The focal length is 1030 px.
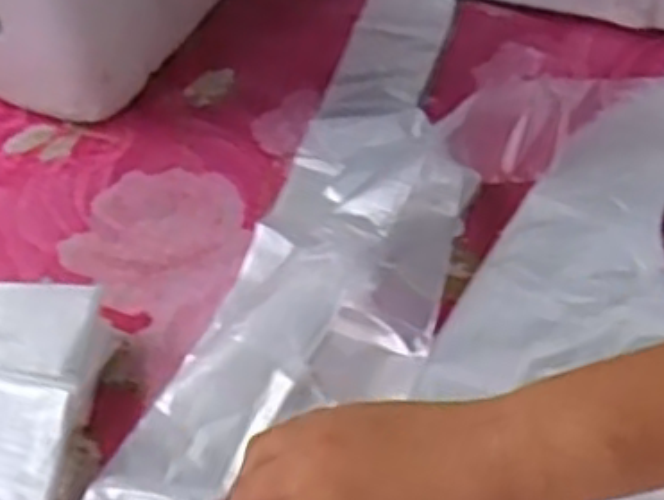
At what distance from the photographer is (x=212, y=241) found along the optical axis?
22.13 inches

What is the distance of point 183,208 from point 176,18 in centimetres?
14.2

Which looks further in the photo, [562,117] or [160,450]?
[562,117]

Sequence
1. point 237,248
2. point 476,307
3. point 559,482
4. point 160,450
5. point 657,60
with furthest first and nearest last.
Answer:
point 657,60 > point 237,248 > point 476,307 > point 160,450 > point 559,482

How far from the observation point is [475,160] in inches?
22.44

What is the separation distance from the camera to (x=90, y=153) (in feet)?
2.029

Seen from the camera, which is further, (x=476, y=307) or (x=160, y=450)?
(x=476, y=307)

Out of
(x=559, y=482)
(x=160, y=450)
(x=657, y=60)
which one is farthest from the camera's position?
(x=657, y=60)

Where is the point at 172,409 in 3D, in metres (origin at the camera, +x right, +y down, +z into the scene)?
(-0.073, 0.073, 0.468)

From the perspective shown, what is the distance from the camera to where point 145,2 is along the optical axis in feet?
2.052

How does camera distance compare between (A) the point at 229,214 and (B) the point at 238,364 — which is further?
(A) the point at 229,214

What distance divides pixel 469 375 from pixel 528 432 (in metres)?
0.128

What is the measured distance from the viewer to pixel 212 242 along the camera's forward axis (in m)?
0.561

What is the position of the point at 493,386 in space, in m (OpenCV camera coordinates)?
(0.075, 0.064, 0.477)

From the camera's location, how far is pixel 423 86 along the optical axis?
634mm

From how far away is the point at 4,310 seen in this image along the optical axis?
0.495 metres

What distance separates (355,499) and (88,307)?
0.650 ft

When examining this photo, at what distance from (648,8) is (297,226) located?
0.270 metres

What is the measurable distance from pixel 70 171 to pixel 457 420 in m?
0.331

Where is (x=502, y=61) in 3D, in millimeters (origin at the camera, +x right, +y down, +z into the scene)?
(107, -118, 650)

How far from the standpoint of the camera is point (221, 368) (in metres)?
0.478

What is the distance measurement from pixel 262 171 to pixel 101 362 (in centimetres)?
16.6

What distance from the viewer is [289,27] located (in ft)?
2.284
